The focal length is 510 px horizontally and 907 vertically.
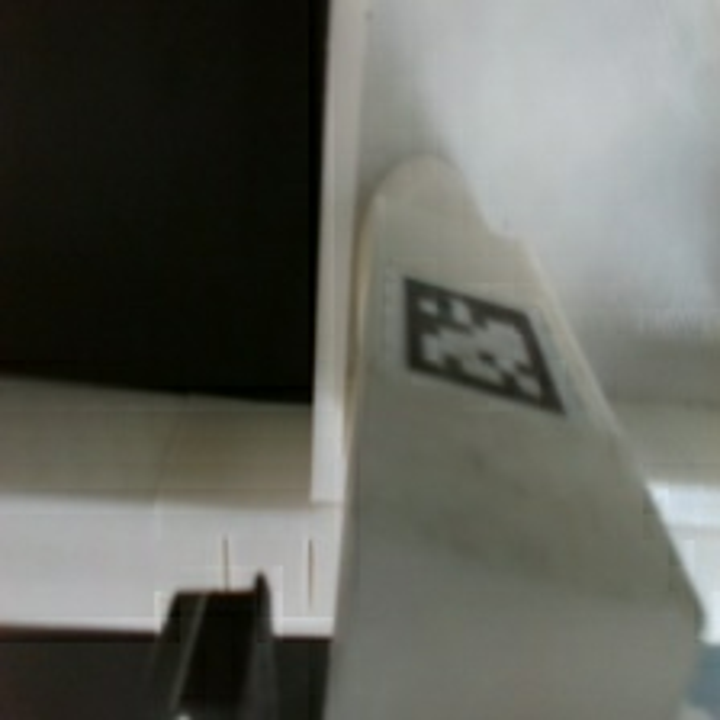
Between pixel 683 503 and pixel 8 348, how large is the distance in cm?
18.2

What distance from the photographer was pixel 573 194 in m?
0.135

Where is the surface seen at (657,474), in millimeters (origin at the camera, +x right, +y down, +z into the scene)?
(77, 18, 134)

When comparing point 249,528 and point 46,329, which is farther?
point 46,329

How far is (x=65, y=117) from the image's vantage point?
127mm

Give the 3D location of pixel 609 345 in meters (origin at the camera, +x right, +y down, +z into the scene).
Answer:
(0.070, -0.001, 0.147)

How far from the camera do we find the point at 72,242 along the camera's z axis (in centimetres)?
13.4

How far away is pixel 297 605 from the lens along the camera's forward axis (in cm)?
12.4

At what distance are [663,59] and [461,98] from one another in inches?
2.01

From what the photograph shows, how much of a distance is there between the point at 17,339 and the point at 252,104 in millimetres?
75

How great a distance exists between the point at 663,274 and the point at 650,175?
0.018 meters

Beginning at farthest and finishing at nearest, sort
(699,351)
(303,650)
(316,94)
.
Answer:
(303,650)
(699,351)
(316,94)

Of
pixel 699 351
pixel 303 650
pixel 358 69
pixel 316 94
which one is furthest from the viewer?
pixel 303 650

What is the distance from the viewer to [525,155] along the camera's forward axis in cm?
13.3

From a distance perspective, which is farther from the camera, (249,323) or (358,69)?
(249,323)

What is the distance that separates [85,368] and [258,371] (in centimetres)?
4.8

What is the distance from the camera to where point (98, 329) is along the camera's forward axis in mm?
139

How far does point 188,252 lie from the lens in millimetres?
136

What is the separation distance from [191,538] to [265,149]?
0.187ft

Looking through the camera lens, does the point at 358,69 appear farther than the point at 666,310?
No

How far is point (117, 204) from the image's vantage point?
0.132 meters

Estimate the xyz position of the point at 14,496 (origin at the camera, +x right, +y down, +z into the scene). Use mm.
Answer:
(-78, 18, 113)

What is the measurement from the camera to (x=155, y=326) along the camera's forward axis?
14.0 centimetres
